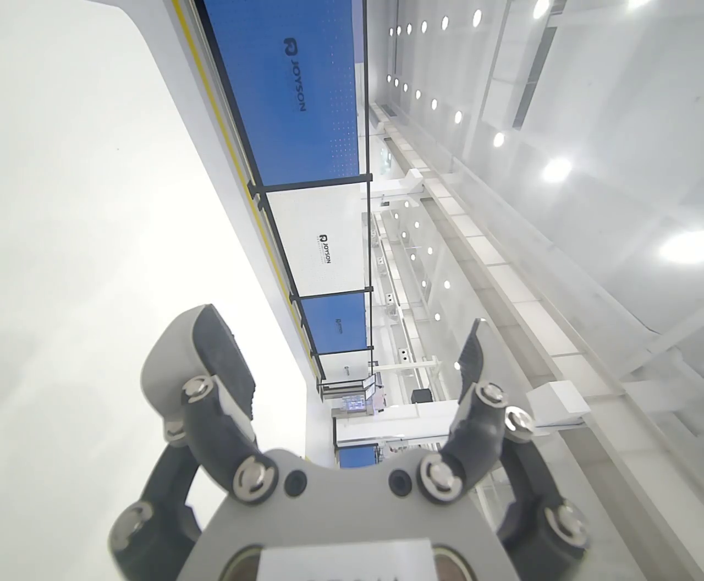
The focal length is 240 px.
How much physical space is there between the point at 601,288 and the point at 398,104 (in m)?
6.809

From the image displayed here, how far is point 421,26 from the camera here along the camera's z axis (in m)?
5.198

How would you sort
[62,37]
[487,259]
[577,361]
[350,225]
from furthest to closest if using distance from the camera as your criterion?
[487,259]
[577,361]
[350,225]
[62,37]

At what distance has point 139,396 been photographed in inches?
9.13

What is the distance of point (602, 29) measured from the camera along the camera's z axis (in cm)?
231.8

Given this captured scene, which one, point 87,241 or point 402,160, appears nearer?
point 87,241

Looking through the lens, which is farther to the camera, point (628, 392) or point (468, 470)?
point (628, 392)

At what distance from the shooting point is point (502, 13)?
130.56 inches

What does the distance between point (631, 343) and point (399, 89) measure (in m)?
7.408

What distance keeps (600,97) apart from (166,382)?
3.973 meters

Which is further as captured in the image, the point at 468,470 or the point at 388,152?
the point at 388,152

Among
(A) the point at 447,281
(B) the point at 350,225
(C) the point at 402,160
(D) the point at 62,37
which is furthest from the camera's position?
(C) the point at 402,160

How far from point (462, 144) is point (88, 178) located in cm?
552.5

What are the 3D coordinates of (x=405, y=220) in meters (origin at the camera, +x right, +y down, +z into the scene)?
(1.524, -1.746, 5.883)

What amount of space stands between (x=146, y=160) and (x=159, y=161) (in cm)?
2.0

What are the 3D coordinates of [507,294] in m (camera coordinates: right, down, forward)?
(2.214, 0.015, 3.287)

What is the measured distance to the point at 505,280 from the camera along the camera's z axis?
3438mm

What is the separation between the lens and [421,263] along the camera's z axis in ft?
18.243

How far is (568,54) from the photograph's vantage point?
103.51 inches

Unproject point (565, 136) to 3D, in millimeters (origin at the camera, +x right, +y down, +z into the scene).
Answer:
(2505, -1763, 2746)

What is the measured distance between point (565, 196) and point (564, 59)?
1458mm

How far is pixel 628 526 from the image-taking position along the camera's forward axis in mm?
2210

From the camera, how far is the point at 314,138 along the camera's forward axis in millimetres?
1472
